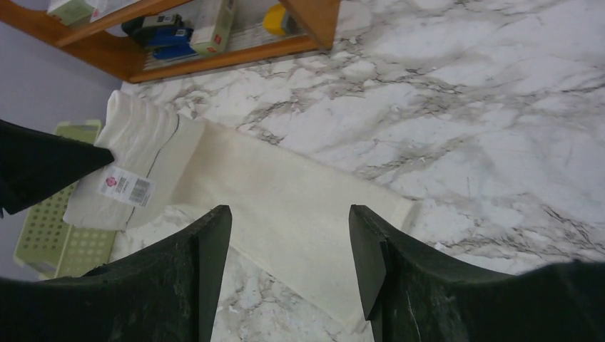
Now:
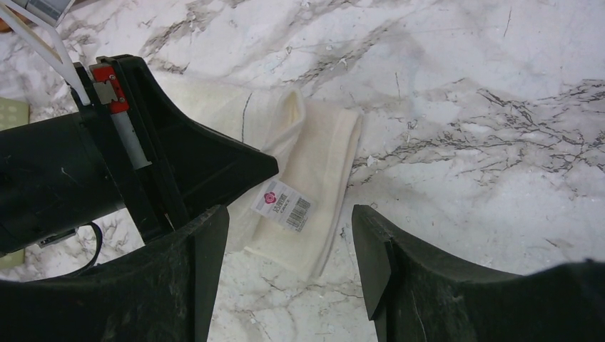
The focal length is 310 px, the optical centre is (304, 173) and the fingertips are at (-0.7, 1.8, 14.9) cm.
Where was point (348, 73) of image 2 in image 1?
[425, 170]
